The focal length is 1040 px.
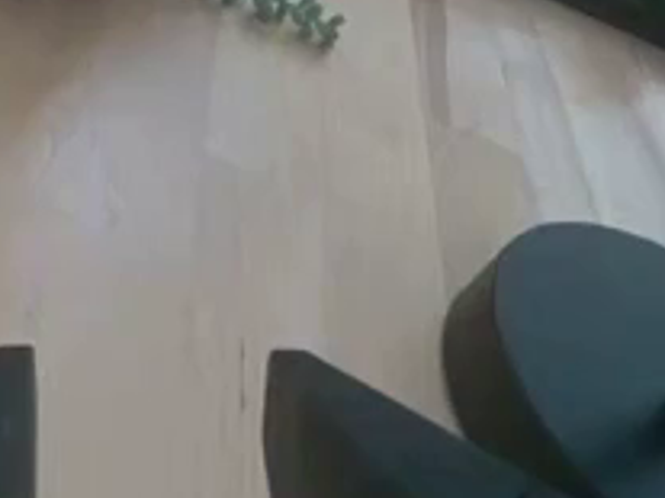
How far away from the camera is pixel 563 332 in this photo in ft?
1.151

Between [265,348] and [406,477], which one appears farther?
[265,348]

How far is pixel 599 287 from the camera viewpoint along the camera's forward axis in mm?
377

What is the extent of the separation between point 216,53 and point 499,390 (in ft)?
0.564

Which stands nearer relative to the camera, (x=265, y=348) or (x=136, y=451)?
(x=136, y=451)

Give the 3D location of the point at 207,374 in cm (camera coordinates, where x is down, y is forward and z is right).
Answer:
(3.6, 29.8, -3.6)

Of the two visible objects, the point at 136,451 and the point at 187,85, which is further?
the point at 187,85

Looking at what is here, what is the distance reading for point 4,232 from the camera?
292mm

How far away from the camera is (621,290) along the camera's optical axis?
0.383m

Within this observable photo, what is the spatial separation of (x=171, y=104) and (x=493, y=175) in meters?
0.143

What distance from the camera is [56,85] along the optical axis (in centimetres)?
35.0

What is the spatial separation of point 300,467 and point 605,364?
0.871ft

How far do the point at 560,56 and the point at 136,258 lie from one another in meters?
0.317

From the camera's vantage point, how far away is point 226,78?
404mm

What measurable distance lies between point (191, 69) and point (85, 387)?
0.540 feet

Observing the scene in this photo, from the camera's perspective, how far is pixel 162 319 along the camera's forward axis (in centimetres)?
30.2

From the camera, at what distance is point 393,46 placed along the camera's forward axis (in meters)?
0.486

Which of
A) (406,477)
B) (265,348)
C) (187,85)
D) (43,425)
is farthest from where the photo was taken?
(187,85)

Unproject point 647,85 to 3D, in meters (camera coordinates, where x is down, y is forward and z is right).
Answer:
(-0.084, 0.588, 0.154)

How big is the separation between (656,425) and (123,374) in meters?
0.161

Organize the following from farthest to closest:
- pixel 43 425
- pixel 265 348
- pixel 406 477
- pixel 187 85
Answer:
pixel 187 85 > pixel 265 348 > pixel 43 425 > pixel 406 477

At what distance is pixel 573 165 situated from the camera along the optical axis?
49.0 centimetres

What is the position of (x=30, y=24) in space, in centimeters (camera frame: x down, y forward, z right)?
(-8.2, 36.5, -10.9)
